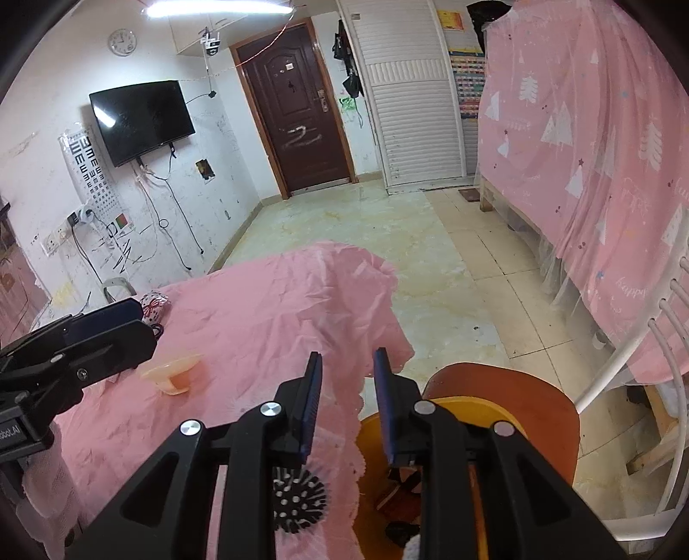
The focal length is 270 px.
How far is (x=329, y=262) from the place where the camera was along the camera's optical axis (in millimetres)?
302

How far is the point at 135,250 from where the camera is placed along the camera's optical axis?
1.155 metres

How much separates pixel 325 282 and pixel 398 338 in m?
0.181

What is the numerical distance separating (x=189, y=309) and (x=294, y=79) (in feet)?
9.428

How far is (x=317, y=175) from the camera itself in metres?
2.780

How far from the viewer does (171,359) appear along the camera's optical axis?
238 millimetres

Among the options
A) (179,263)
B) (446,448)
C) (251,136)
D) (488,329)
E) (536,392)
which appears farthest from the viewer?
(251,136)

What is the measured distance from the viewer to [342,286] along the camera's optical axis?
28.6 cm

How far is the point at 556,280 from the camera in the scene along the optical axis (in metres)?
0.933

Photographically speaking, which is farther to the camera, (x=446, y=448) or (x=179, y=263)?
(x=179, y=263)

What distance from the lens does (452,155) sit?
2.002 meters

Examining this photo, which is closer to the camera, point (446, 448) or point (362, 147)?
point (446, 448)

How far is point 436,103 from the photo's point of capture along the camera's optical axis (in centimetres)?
168.6

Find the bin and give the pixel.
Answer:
[473, 413]

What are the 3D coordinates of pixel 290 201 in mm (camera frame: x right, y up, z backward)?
(-636, 1052, -2832)

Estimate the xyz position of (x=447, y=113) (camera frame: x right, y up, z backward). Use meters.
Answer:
(0.862, 1.534, -1.740)

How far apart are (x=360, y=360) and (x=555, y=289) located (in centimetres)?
119.7

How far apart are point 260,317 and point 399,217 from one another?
6.148 ft
